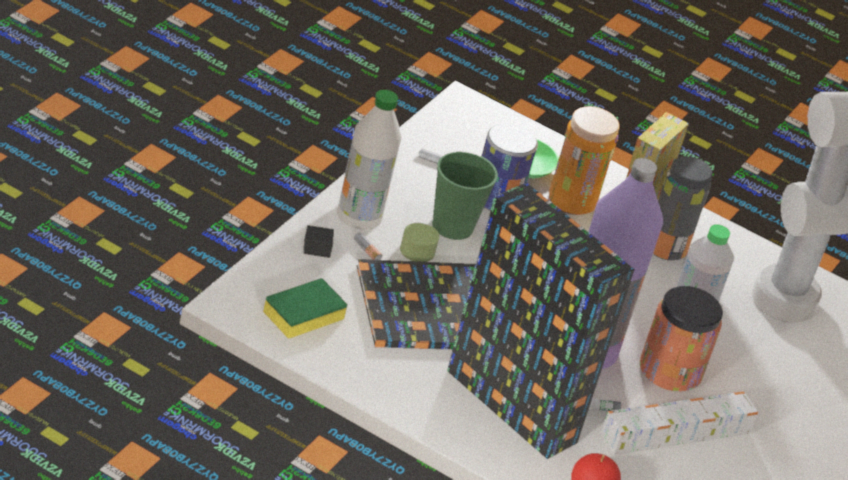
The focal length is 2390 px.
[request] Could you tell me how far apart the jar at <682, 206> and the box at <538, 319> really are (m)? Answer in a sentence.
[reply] The Euclidean distance from the jar at <682, 206> to the box at <538, 319> measures 0.5 meters.
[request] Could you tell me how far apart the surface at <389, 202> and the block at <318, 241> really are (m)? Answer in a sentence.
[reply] The Euclidean distance from the surface at <389, 202> to the block at <318, 241> measures 0.2 meters.
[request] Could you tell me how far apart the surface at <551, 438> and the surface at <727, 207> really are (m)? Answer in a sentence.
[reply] The Euclidean distance from the surface at <551, 438> to the surface at <727, 207> measures 1.9 meters.
